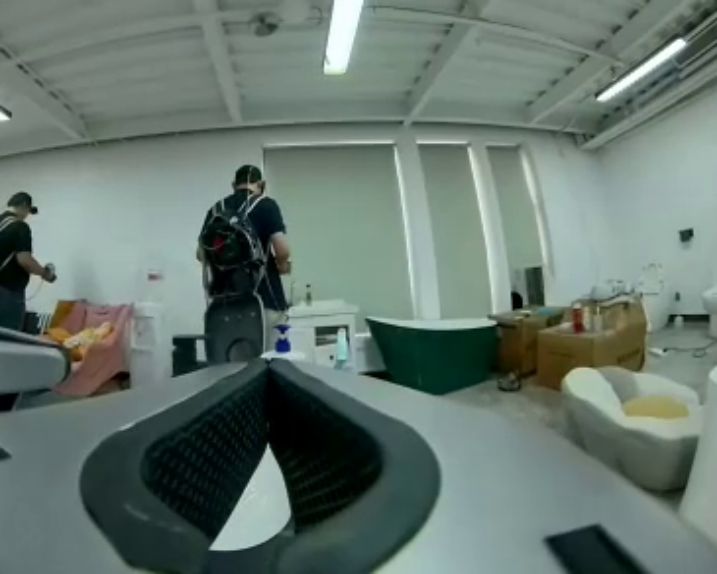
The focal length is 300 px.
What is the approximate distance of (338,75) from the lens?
2.452m

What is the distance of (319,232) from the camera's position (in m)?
3.240

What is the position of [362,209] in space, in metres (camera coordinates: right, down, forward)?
(0.065, -0.875, 3.368)

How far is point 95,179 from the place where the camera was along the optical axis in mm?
2377

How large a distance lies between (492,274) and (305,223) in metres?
2.348

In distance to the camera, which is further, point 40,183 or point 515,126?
point 515,126

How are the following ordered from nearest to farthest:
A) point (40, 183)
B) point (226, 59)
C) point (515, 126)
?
point (226, 59), point (40, 183), point (515, 126)

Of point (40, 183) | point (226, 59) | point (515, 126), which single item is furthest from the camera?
point (515, 126)

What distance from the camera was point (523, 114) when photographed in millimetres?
3524

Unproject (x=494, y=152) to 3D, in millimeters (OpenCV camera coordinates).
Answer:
(1937, -1715, 3820)

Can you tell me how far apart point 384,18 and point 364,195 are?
1890mm

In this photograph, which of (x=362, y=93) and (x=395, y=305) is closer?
(x=362, y=93)

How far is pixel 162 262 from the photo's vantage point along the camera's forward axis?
2660 millimetres

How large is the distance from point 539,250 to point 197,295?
14.158ft

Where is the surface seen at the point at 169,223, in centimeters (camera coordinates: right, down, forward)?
(-198.8, -62.1, 266.9)

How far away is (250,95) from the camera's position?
2481mm

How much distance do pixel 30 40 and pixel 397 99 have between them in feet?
12.268

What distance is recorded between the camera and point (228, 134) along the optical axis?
2.820 meters

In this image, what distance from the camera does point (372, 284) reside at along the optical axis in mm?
3425

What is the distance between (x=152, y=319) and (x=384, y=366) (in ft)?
7.491

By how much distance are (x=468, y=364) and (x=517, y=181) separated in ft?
8.551

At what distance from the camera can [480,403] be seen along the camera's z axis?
8.031ft
